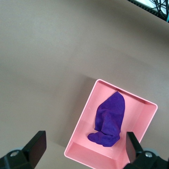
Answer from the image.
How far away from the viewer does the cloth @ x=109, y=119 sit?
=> 54.4 centimetres.
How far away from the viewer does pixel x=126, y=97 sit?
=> 56.7 centimetres.
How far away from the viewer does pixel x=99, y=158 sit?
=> 57.0 centimetres.
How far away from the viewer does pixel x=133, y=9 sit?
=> 53.4 centimetres.
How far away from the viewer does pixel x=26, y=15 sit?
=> 58.7 centimetres.
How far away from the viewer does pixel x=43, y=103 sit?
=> 61.1 centimetres.
